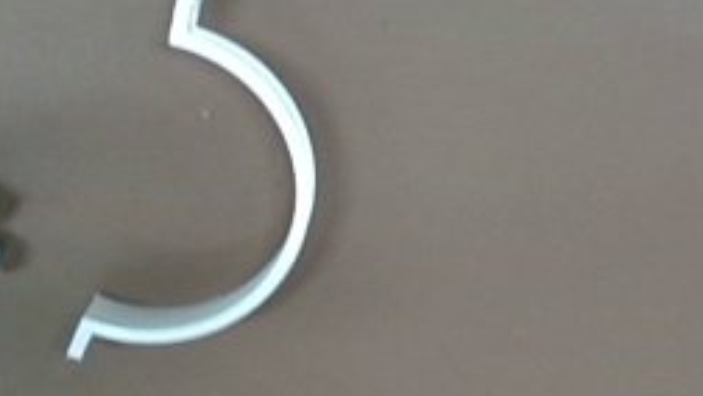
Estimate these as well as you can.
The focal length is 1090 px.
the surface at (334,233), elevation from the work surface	0 cm
